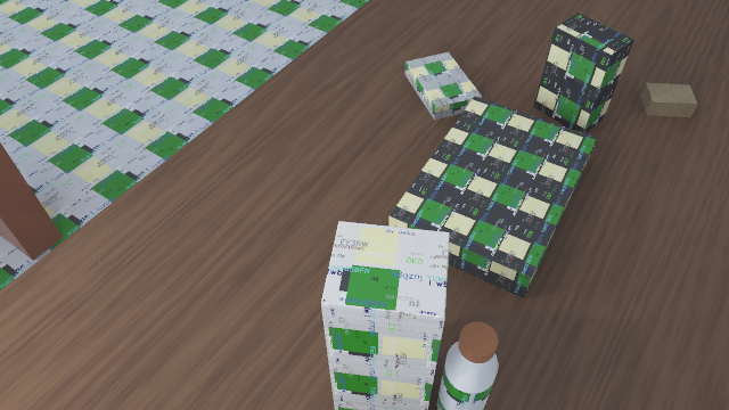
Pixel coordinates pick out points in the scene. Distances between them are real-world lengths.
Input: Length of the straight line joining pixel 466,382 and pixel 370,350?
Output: about 8.7 cm
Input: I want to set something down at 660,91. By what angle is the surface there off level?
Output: about 0 degrees
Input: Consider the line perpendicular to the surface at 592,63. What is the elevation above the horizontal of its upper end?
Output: about 0 degrees
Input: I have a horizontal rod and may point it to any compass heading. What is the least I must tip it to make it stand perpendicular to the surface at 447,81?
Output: about 90 degrees
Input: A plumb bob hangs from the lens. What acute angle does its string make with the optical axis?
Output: about 41 degrees
